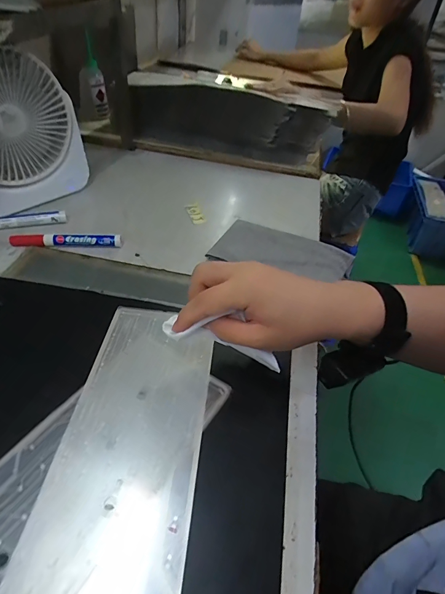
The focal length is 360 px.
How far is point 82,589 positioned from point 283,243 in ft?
1.378

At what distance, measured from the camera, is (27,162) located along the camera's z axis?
504mm

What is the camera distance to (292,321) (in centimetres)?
29.2

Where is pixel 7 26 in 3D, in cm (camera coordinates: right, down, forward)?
(-21.1, -26.6, 35.1)

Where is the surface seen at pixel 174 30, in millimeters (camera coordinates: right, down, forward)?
(-190, -1065, 1427)

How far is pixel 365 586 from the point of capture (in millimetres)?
394

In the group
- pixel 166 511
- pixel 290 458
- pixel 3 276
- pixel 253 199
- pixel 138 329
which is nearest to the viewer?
pixel 166 511

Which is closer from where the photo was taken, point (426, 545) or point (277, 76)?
point (426, 545)

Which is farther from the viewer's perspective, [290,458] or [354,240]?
[354,240]

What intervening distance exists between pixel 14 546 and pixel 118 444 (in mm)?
88

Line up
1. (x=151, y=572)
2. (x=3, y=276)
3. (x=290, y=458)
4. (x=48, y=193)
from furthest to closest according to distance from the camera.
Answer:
(x=48, y=193), (x=3, y=276), (x=290, y=458), (x=151, y=572)

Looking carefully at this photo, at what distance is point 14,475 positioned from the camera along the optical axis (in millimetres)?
267

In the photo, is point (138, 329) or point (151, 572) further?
point (138, 329)

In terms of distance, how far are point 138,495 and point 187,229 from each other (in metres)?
0.362

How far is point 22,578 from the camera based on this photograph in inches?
8.82

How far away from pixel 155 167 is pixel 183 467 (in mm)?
526

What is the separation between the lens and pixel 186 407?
32.1cm

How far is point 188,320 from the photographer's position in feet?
1.008

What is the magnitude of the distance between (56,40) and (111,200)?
0.526 m

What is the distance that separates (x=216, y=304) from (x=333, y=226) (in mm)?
1076

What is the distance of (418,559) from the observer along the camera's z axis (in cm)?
38.9

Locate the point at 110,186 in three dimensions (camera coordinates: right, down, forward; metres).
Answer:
(-0.189, -0.186, 0.603)

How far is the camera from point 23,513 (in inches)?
9.85
